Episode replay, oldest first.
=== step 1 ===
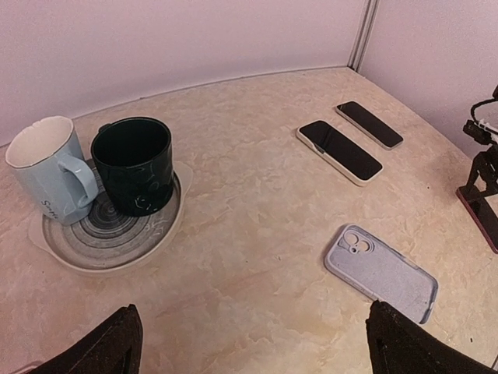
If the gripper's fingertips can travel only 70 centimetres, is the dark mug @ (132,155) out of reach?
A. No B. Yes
A. No

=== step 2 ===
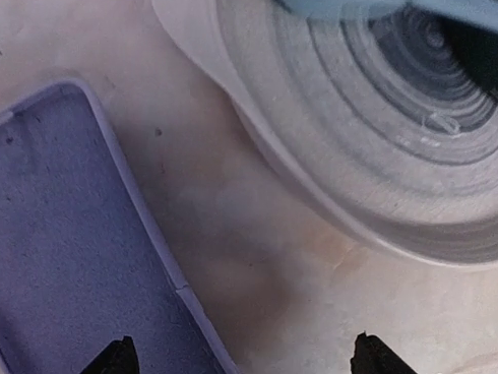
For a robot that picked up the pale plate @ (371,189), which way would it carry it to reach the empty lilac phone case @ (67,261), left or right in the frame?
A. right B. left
B. left

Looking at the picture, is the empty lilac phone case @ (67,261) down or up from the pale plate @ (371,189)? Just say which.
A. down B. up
A. down

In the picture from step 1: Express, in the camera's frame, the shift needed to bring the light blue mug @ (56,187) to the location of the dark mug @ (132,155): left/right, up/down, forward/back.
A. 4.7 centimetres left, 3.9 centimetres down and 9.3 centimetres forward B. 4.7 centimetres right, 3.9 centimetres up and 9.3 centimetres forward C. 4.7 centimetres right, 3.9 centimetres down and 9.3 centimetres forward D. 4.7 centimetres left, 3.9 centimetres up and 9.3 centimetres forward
B. 4.7 centimetres right, 3.9 centimetres up and 9.3 centimetres forward

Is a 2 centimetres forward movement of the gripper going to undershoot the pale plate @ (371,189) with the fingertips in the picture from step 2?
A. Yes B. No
A. Yes

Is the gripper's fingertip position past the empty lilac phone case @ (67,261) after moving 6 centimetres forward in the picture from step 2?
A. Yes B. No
A. Yes

